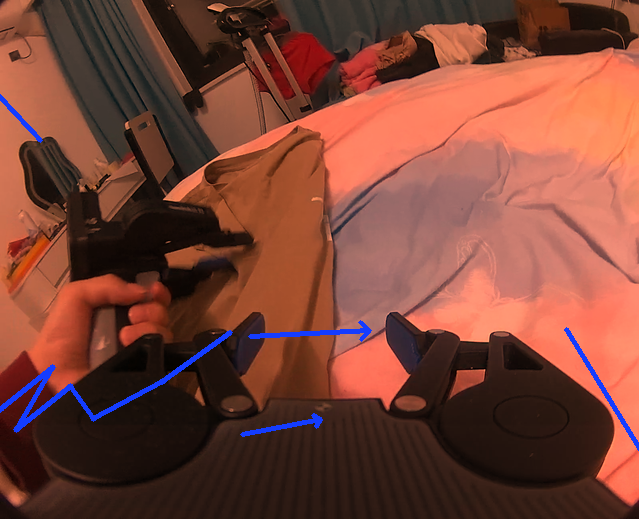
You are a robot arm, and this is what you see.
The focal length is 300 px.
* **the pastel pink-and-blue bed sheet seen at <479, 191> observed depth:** 259 millimeters
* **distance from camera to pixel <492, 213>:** 230 millimeters
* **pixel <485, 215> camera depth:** 232 millimeters
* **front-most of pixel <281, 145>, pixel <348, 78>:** Pixel <281, 145>
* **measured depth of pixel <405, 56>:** 947 millimeters
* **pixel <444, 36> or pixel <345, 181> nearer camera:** Pixel <345, 181>
